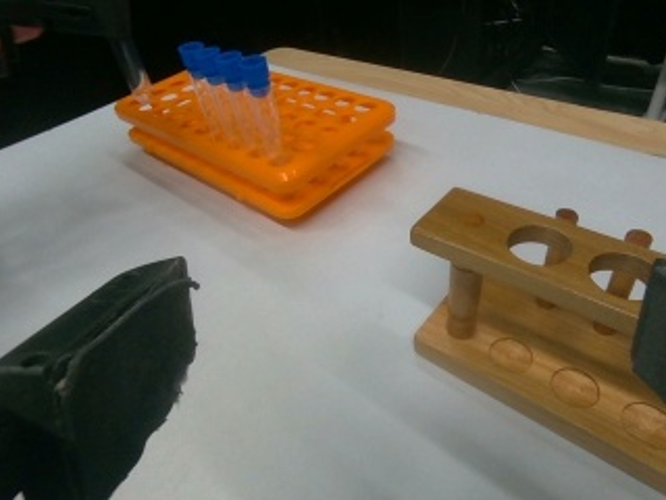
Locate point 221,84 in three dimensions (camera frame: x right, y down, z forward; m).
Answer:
(-0.071, -0.107, 0.297)

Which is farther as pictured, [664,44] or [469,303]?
[664,44]

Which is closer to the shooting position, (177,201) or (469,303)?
(469,303)

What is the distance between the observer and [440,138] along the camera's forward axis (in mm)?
390

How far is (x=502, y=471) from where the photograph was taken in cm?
18.4

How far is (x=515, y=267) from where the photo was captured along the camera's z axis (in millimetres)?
154

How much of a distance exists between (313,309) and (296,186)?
0.084 m

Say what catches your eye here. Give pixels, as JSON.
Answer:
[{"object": "wooden rack", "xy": [550, 313]}]

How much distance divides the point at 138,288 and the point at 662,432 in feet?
0.653

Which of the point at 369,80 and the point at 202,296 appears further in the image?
the point at 369,80

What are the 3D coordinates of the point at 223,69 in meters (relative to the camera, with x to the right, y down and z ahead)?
(-0.064, -0.107, 0.272)

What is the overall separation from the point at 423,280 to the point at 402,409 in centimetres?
8.5

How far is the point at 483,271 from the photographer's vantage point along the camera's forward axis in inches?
6.44

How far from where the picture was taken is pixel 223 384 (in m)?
0.240

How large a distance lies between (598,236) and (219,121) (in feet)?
0.841

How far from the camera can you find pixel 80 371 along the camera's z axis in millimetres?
60

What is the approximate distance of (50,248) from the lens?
355 mm

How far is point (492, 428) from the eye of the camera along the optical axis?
19.8cm
